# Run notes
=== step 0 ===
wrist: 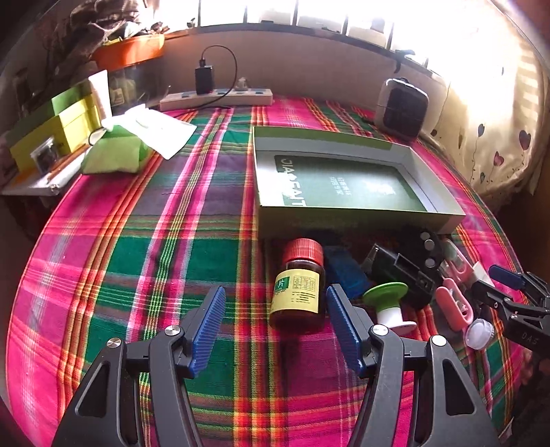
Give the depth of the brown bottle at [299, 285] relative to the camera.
Around 115 millimeters
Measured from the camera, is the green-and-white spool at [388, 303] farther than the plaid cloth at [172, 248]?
No
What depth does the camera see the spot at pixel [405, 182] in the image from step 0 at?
Around 253 millimeters
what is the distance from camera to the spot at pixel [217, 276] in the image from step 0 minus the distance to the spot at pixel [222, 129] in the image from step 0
Around -145 millimeters
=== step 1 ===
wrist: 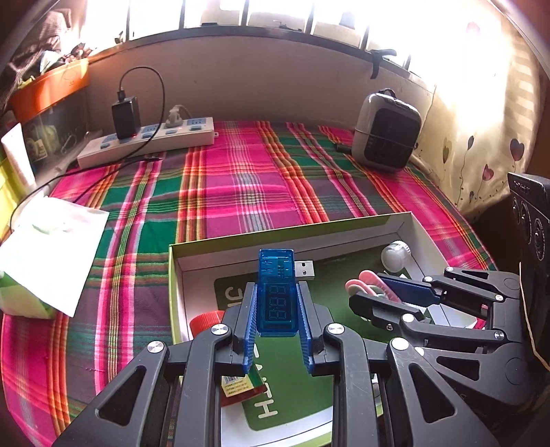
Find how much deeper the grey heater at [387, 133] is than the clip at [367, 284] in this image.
Around 132 millimeters
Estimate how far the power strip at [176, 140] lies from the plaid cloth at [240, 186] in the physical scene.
Around 149 millimeters
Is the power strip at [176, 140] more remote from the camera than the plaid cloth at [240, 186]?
Yes
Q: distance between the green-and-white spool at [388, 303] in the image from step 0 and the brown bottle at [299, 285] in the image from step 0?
Around 61 millimeters
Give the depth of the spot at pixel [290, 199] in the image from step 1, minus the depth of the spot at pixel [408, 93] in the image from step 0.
-65 millimeters
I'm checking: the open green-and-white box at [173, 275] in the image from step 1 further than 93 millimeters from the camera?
Yes
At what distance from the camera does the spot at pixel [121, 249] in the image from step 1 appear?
Around 163 millimeters
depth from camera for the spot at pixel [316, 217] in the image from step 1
Around 228 millimeters
